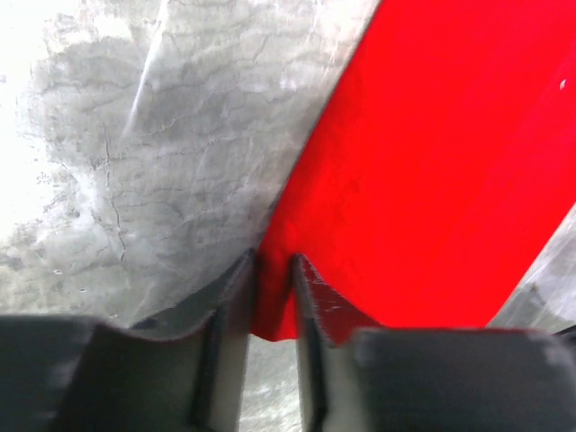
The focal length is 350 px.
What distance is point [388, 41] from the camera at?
0.141 m.
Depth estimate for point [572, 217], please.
0.287 m.
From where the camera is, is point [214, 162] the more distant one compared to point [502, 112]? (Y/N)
N.
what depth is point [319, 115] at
0.143 m.
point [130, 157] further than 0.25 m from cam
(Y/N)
N.
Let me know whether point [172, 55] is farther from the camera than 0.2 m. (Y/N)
N.
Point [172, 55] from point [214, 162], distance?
0.038 m.
